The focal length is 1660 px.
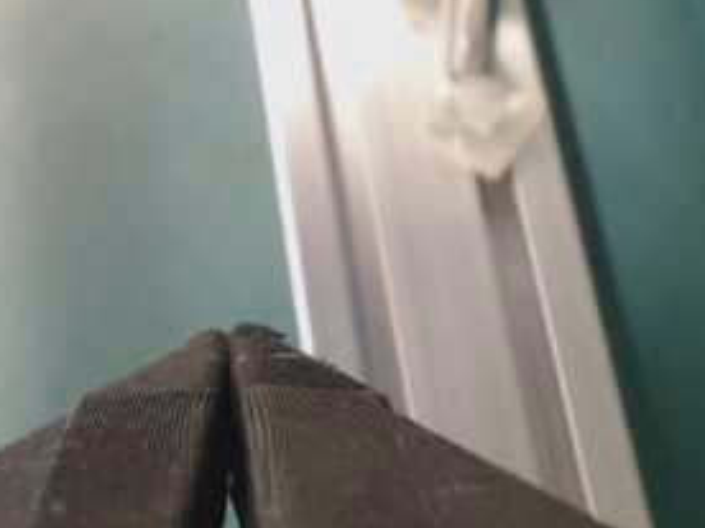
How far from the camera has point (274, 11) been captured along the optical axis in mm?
382

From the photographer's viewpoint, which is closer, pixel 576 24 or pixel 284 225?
pixel 284 225

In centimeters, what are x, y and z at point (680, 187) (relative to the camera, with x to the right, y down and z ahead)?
(7.2, -1.7, 37.2)

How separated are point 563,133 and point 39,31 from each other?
5.06 inches

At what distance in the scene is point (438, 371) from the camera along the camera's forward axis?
33.5cm

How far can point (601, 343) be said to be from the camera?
0.337 meters

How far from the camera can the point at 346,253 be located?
13.78 inches

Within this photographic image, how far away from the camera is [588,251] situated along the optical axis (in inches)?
14.34

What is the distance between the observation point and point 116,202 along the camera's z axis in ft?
1.237

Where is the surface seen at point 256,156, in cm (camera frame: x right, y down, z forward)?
(-2.2, -2.5, 38.1)

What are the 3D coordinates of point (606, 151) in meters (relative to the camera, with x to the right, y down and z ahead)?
(0.057, -0.025, 0.377)

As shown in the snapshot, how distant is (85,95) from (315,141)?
0.207 ft

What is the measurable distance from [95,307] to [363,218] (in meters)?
0.063

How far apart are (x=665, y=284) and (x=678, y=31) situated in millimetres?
68

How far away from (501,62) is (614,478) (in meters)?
0.096

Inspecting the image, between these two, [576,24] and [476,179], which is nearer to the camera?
[476,179]

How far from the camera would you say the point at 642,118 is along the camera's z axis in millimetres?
381

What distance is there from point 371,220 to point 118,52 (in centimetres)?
8.5

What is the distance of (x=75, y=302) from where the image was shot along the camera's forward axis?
1.196 feet

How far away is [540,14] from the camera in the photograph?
39.9cm
